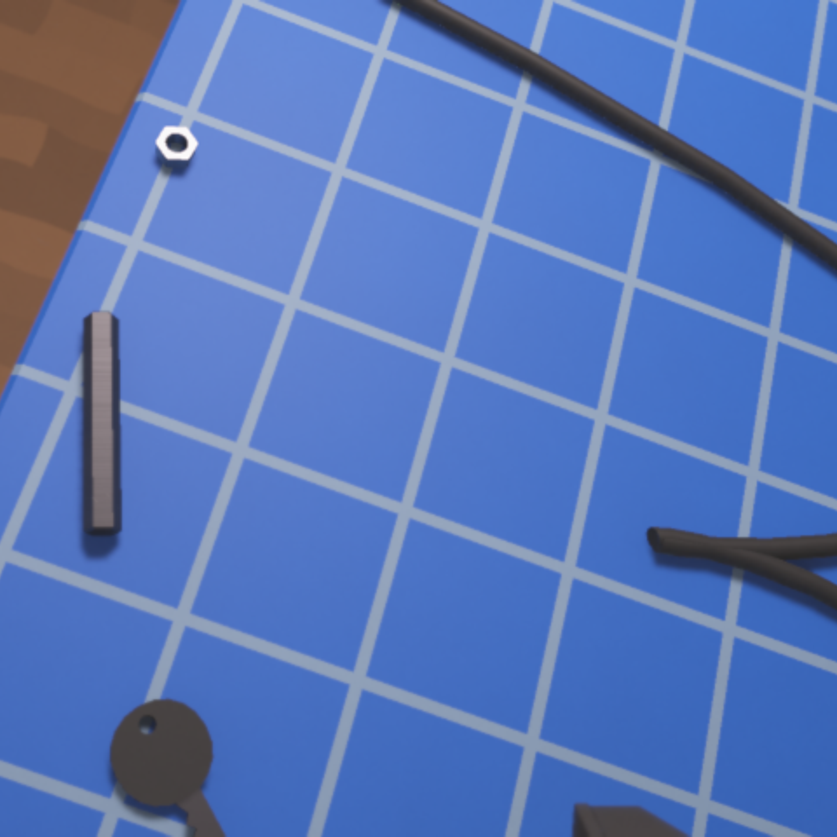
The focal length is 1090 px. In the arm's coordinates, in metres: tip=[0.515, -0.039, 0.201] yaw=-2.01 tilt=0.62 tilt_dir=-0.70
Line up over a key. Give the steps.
Key: pixel (166, 761)
Where the gripper would land if it went straight down: (185, 819)
Gap right in the image ≈ -0.005 m
Gap up in the image ≈ 0.012 m
Image right, in the arm's axes = (cos(yaw), sin(yaw)) = (cos(-2.01), sin(-2.01)) = (-0.425, -0.905)
Image up, in the arm's axes = (-sin(yaw), cos(yaw)) = (0.905, -0.425)
Move = gap right · image right + gap up · image up = -0.005 · (-0.425, -0.905) + 0.012 · (0.905, -0.425) = (0.013, -0.001) m
Target = tip + move = (0.515, -0.039) + (0.013, -0.001) = (0.528, -0.040) m
Distance to move = √(0.013² + (-0.001)²) = 0.013 m
Lined up to begin with (within 0.02 m)? 0.013 < 0.02, so yes
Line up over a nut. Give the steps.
Nut: pixel (180, 138)
Where the gripper would land if it went straight down: (185, 819)
Gap right in the image ≈ -0.005 m
Gap up in the image ≈ 0.175 m
Image right, in the arm's axes = (cos(yaw), sin(yaw)) = (cos(-2.01), sin(-2.01)) = (-0.425, -0.905)
Image up, in the arm's axes = (-sin(yaw), cos(yaw)) = (0.905, -0.425)
Move = gap right · image right + gap up · image up = -0.005 · (-0.425, -0.905) + 0.175 · (0.905, -0.425) = (0.160, -0.070) m
Target = tip + move = (0.515, -0.039) + (0.160, -0.070) = (0.675, -0.109) m
Distance to move = √(0.160² + (-0.070)²) = 0.175 m
Lined up to begin with (within 0.02 m)? 0.175 ≥ 0.02, so no
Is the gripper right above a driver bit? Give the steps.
Driver bit: pixel (102, 426)
Where the gripper would land if it went straight down: (185, 819)
Gap right in the image ≈ -0.023 m
Gap up in the image ≈ 0.089 m
Image right, in the arm's axes = (cos(yaw), sin(yaw)) = (cos(-2.01), sin(-2.01)) = (-0.425, -0.905)
Image up, in the arm's axes = (-sin(yaw), cos(yaw)) = (0.905, -0.425)
Move = gap right · image right + gap up · image up = -0.023 · (-0.425, -0.905) + 0.089 · (0.905, -0.425) = (0.090, -0.017) m
Target = tip + move = (0.515, -0.039) + (0.090, -0.017) = (0.605, -0.056) m
Distance to move = √(0.090² + (-0.017)²) = 0.092 m
Lined up (within 0.02 m)? 0.092 ≥ 0.02, so no
